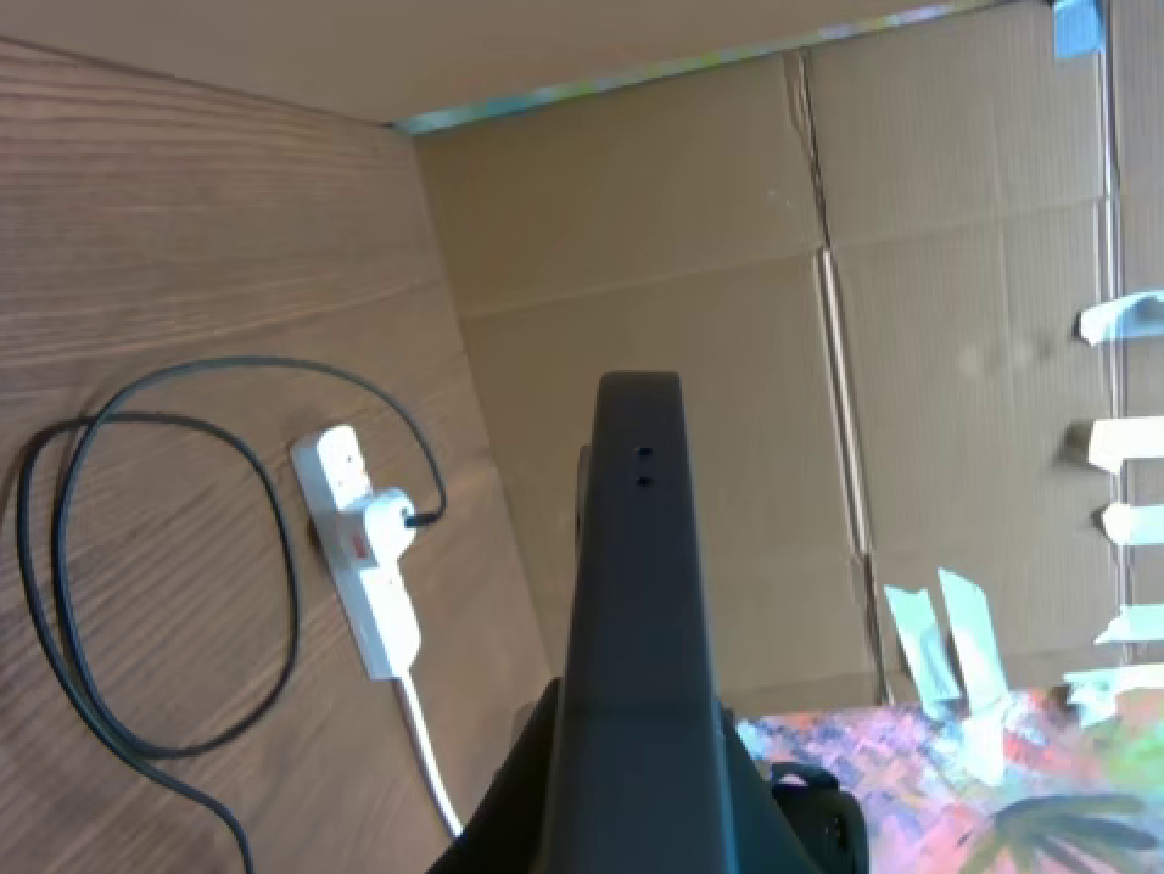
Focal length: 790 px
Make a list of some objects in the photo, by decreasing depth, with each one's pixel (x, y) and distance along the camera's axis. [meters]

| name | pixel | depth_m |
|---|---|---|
| brown cardboard sheet | [670, 225] | 0.897 |
| brown cardboard sheet | [963, 164] | 0.843 |
| white power strip | [364, 534] | 0.578 |

